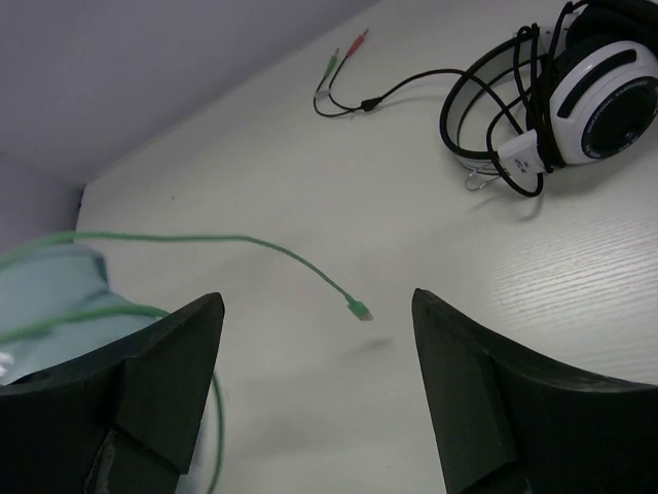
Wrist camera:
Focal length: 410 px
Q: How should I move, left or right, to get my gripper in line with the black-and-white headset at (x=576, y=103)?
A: right
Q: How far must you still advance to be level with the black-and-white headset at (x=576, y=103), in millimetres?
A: 197 mm
